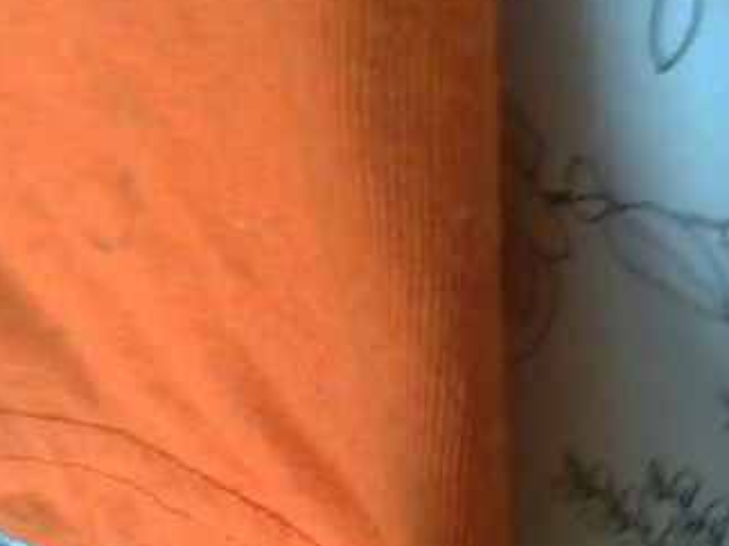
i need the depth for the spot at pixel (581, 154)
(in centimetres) Roughly 6.6 cm
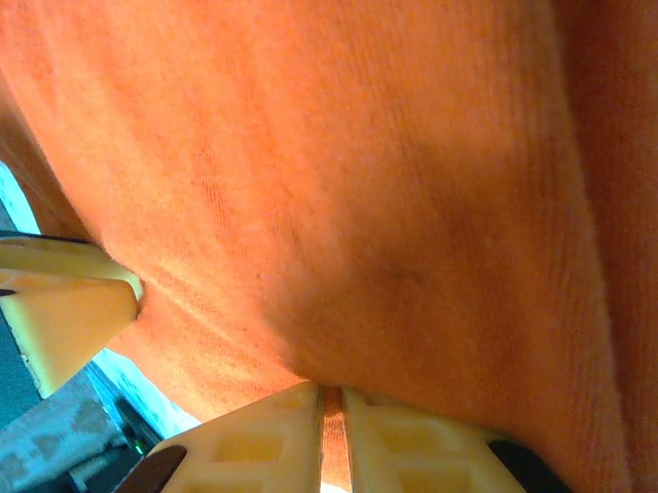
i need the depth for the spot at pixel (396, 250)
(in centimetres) Roughly 6.3 cm
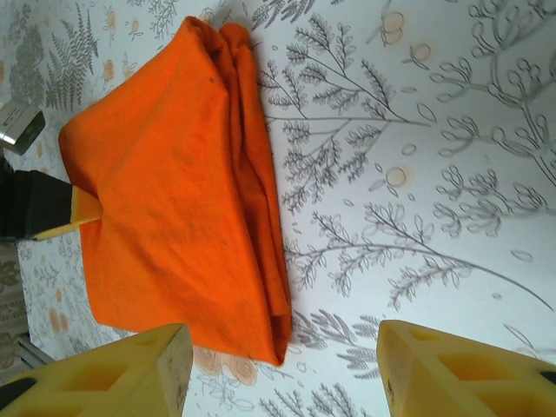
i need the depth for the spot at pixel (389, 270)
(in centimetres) Roughly 16.5 cm
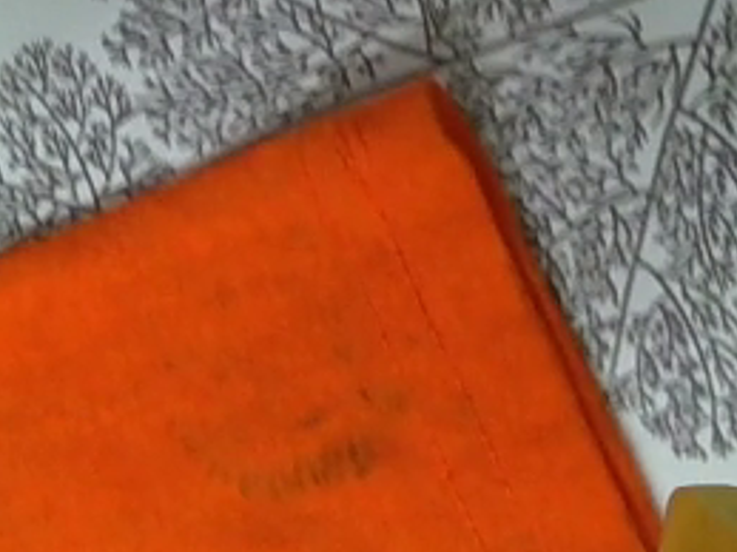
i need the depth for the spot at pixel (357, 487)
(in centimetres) Roughly 15.4 cm
